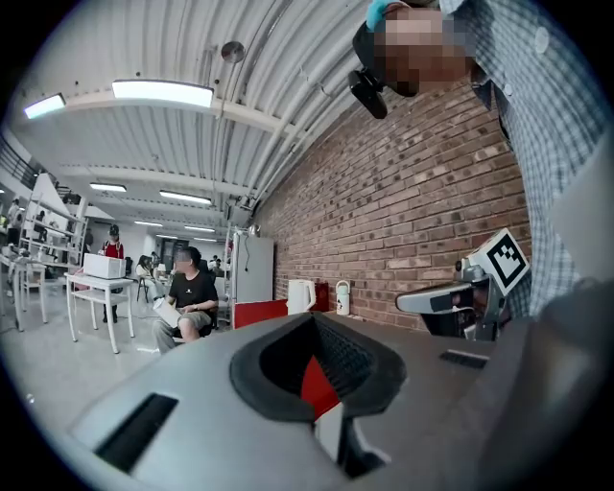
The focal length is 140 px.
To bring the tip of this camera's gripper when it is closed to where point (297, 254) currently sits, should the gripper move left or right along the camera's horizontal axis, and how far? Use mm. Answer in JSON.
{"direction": "left", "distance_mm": 120}

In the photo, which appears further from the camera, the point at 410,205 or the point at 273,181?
the point at 273,181

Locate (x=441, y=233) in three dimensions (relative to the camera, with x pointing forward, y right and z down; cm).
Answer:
(50.5, 58.8, -4.2)

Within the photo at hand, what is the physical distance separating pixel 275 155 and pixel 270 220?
1103 millimetres

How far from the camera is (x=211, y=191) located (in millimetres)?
2980

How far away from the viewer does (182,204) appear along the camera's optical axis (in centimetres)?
337.6

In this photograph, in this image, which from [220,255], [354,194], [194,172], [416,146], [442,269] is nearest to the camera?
[442,269]

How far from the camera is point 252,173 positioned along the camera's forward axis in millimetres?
2649

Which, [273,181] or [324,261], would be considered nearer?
[324,261]

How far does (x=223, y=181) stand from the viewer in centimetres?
286.5

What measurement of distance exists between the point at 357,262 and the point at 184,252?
1616 mm

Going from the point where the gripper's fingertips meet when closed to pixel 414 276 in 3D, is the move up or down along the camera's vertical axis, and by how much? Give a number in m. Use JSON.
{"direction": "down", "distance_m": 0.108}

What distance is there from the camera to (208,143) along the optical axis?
5.753ft

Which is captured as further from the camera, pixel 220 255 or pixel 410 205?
pixel 220 255

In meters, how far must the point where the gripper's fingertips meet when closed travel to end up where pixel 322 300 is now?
1.02

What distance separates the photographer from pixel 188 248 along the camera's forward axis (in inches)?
49.94

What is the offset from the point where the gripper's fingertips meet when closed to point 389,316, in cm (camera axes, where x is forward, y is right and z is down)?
(56.2, 42.6, 34.5)

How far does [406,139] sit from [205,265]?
221.8 cm

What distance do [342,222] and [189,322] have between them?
145.5cm

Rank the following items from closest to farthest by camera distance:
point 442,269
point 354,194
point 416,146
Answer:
1. point 442,269
2. point 416,146
3. point 354,194

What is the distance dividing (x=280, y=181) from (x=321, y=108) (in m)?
1.35

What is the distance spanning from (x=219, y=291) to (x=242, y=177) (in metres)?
2.38

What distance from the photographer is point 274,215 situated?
2375 mm

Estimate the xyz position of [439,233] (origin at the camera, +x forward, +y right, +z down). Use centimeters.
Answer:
(51.3, 58.4, -4.2)

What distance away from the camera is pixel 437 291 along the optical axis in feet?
0.49

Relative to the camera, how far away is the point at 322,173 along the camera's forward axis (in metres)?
1.32

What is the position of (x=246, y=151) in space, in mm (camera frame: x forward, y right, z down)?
(2053, -1025, -1523)
